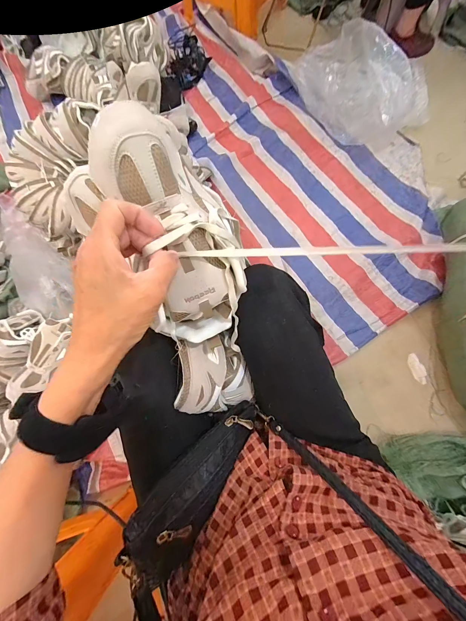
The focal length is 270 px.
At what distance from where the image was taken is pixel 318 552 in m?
0.231

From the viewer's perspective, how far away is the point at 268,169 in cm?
101.3

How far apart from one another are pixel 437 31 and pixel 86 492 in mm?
2050

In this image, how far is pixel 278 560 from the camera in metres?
0.243

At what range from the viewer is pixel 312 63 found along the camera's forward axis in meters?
0.971

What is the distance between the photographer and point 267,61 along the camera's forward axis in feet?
3.437

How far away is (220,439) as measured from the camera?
1.117 feet

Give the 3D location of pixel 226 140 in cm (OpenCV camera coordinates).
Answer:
(-2.4, -65.3, 103.6)

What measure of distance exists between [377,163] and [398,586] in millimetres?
1163

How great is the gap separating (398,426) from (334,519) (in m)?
0.615

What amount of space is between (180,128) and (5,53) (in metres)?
1.066

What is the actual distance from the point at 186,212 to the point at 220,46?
1.295 meters

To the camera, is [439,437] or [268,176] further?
[268,176]

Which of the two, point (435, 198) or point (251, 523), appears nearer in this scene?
point (251, 523)

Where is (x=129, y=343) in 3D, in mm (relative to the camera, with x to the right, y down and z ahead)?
(-76, 24, 197)

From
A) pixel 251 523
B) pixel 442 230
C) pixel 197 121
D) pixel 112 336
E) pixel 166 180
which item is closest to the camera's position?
pixel 112 336

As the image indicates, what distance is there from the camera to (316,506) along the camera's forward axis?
11.51 inches

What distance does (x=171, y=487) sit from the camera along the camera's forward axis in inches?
11.17

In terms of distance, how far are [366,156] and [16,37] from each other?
4.975 ft

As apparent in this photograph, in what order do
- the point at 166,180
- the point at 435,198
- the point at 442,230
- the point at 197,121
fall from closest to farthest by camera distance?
the point at 166,180
the point at 442,230
the point at 435,198
the point at 197,121

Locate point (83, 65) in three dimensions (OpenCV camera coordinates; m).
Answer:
(-0.534, -0.875, 0.963)

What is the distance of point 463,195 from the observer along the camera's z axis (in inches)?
38.80

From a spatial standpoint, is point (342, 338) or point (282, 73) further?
point (282, 73)
